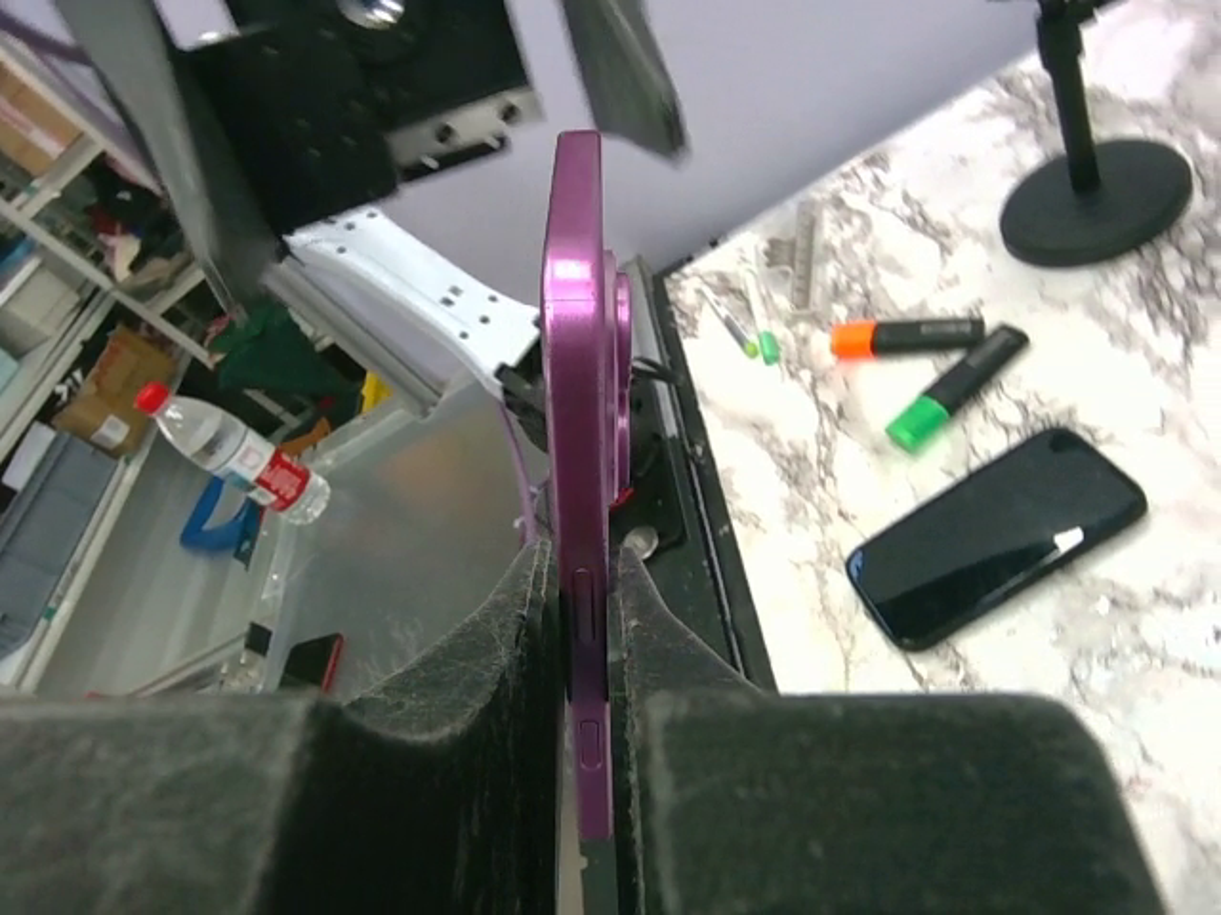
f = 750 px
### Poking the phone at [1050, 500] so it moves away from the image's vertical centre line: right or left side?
left

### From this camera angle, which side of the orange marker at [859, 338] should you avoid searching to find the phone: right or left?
left

